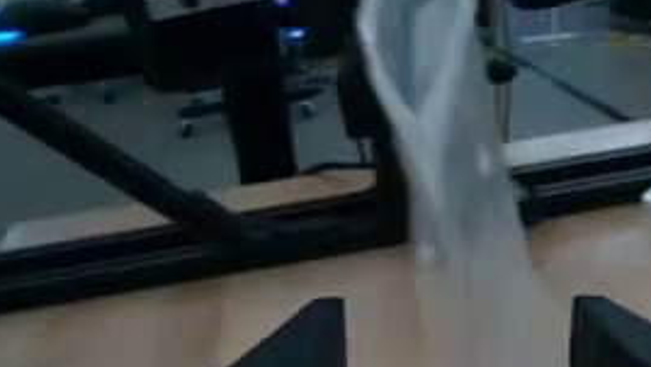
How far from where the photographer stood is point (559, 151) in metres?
0.737

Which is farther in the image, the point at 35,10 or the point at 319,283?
the point at 35,10

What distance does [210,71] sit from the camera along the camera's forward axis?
11.94 inches

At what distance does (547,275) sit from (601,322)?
1.489 ft

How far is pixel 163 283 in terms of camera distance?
23.74 inches

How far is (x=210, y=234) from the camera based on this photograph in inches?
23.95

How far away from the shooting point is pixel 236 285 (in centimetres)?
58.7

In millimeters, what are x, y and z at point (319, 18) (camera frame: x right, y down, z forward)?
(-2, -59, 285)

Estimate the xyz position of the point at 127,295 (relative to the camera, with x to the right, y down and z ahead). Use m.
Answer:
(-0.145, 0.083, 0.596)

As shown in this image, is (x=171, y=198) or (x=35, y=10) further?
(x=35, y=10)

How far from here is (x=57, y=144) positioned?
56.0 cm

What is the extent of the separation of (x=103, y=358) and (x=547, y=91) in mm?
3648

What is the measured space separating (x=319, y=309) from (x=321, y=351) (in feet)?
0.049

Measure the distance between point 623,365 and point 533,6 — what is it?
254 millimetres

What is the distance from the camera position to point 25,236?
28.65 inches

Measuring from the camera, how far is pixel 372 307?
20.71 inches

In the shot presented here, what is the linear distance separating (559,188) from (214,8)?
41.2 centimetres

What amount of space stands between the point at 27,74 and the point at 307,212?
0.473 meters

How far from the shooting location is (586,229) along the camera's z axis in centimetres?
58.1

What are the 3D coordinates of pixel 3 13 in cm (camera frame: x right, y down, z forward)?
(-38.6, -20.5, 98.5)
